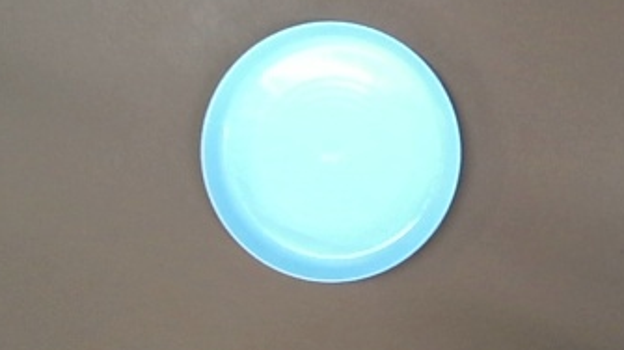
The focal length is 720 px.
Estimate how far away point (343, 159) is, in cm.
52.6
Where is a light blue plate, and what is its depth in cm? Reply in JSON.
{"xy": [330, 142], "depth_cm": 52.6}
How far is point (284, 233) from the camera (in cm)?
53.2
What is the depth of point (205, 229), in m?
0.541
